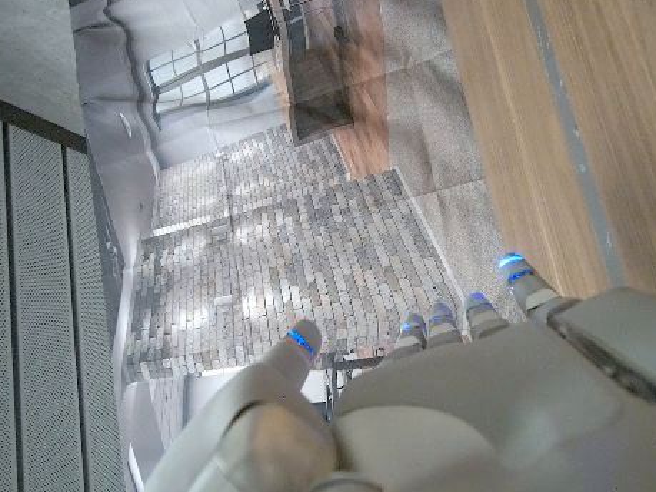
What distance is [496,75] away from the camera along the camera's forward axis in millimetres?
340

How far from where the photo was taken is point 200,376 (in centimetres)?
64.7

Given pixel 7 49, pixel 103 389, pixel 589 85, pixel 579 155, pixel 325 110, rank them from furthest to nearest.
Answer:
pixel 103 389, pixel 7 49, pixel 325 110, pixel 579 155, pixel 589 85

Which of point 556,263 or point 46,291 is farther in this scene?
point 46,291

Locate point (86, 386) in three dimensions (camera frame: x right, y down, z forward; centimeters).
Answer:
(-97.7, 53.2, 135.8)

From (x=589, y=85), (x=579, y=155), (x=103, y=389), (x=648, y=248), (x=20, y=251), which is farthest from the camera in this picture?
(x=103, y=389)

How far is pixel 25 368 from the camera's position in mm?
1195

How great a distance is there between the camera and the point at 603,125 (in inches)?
7.01

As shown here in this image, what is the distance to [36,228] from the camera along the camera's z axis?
134.1cm

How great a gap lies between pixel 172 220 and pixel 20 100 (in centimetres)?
114.8

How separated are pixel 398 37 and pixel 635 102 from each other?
50.4 centimetres

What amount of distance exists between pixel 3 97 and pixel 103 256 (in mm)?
1042

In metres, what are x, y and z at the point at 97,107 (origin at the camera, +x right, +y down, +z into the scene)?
(-0.527, -0.290, 0.803)

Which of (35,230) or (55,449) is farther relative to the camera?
(35,230)

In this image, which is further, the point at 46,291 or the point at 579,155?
the point at 46,291

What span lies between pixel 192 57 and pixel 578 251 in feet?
2.57

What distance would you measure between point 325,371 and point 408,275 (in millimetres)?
217

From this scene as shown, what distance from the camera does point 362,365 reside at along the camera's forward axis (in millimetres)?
540

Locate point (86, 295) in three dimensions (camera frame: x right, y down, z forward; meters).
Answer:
(-1.030, 0.200, 1.453)

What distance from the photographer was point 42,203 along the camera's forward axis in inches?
54.47

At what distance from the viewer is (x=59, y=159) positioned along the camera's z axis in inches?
58.17

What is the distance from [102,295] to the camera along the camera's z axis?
1509mm

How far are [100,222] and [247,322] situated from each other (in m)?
0.43
